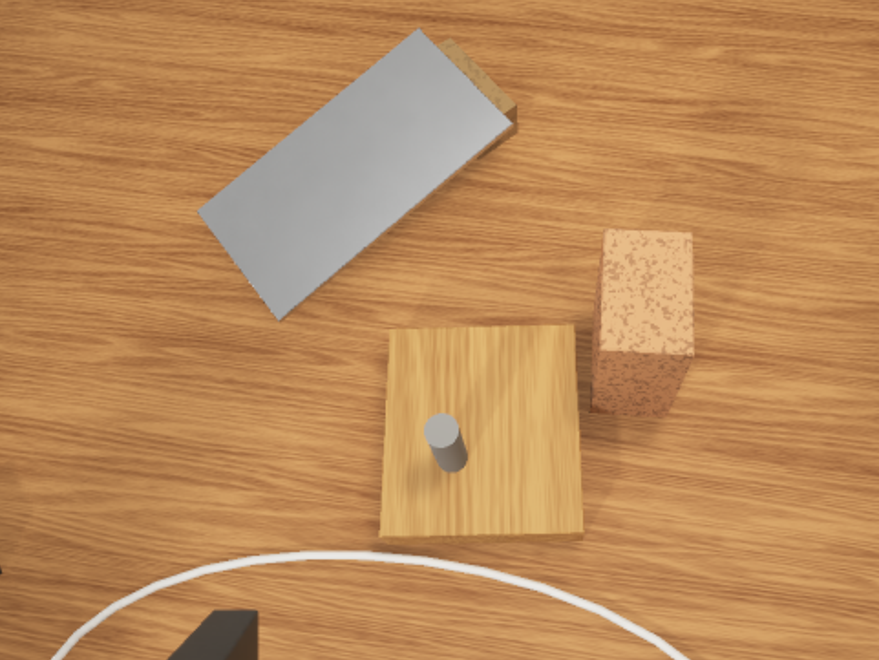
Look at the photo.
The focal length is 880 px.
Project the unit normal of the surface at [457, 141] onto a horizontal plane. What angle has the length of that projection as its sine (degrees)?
about 11 degrees
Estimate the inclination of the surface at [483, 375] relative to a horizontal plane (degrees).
about 0 degrees
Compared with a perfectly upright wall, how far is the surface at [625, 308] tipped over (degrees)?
about 90 degrees
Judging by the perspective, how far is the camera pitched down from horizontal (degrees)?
about 68 degrees
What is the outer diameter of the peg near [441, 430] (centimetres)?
about 1.5 cm
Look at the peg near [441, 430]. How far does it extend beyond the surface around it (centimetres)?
about 5.0 cm
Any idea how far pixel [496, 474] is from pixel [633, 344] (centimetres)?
about 10.1 cm
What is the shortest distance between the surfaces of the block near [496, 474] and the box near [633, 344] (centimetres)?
about 0.7 cm
